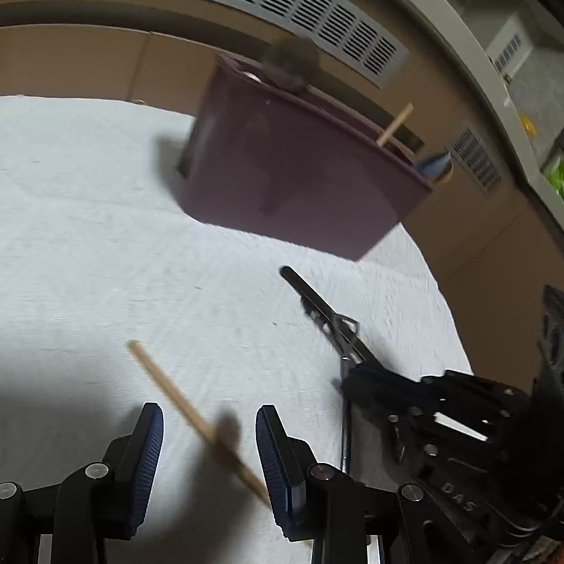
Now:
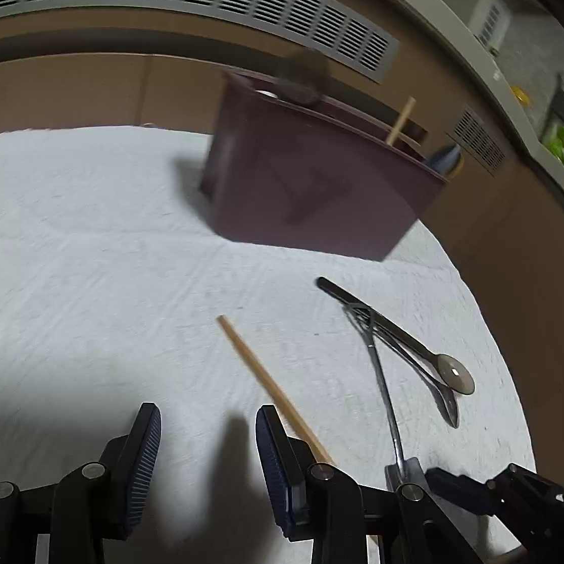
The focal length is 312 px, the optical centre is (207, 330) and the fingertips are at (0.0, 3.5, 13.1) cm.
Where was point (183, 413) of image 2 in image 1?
[124, 386]
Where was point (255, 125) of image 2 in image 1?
[236, 107]
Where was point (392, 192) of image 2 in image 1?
[376, 192]
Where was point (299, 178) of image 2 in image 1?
[277, 167]
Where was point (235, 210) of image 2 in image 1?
[207, 191]
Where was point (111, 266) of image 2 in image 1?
[75, 234]
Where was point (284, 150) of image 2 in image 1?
[262, 134]
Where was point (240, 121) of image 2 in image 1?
[222, 102]
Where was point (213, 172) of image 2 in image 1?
[191, 152]
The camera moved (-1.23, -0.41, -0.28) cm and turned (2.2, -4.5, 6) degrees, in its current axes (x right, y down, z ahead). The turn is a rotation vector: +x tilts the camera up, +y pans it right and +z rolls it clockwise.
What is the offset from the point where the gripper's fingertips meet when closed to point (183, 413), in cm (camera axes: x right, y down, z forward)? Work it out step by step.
Match in image 1: (124, 386)
Lens distortion: too large to triangulate
Estimated depth ≈ 13.6 cm
Right of the camera = (x - centre x) · depth / focal length = (183 - 207) · 13.6 / 312 = -1.0 cm
Down from the camera = (y - centre y) · depth / focal length = (413 - 330) · 13.6 / 312 = 3.6 cm
Offset = (right, down, depth) - fingertips = (-1.0, 3.6, 13.6) - (0.0, 3.5, 13.1) = (-1.0, 0.1, 0.5) cm
Would closing now pinch that exact spot? yes
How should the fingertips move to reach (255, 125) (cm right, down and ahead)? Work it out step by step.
Match in image 1: (236, 107)
Lens distortion: too large to triangulate
Estimated depth ≈ 14.0 cm
Right of the camera ≈ 2.6 cm
Down from the camera ≈ -11.0 cm
Offset = (right, down, depth) - fingertips = (2.6, -11.0, 14.0) - (0.0, 3.5, 13.1) = (2.6, -14.5, 0.9) cm
Would closing now pinch that exact spot? no
